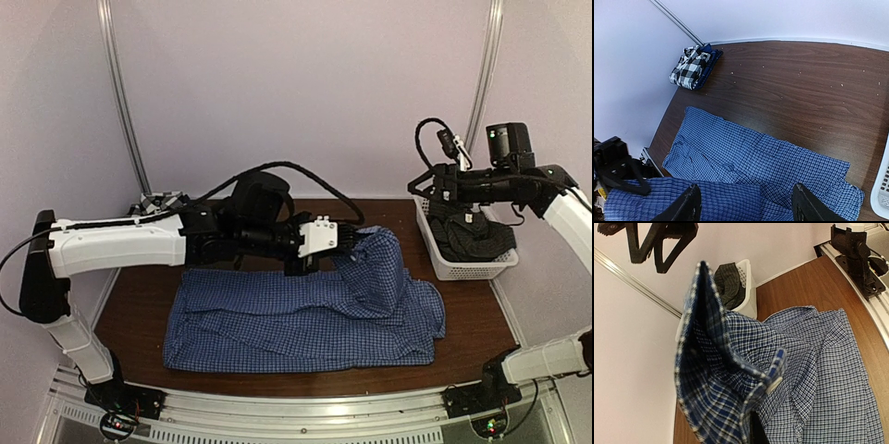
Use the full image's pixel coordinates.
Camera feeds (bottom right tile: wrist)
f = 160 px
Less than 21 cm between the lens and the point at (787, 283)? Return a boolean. False
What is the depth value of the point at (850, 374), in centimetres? About 24.7 cm from the camera.
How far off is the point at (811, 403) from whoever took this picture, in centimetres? Roughly 25.7 cm.
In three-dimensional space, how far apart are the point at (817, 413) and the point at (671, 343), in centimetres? Approximately 66.0 cm.
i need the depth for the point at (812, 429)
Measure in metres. Somewhere near 0.242 m.
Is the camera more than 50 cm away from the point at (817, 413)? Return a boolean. False
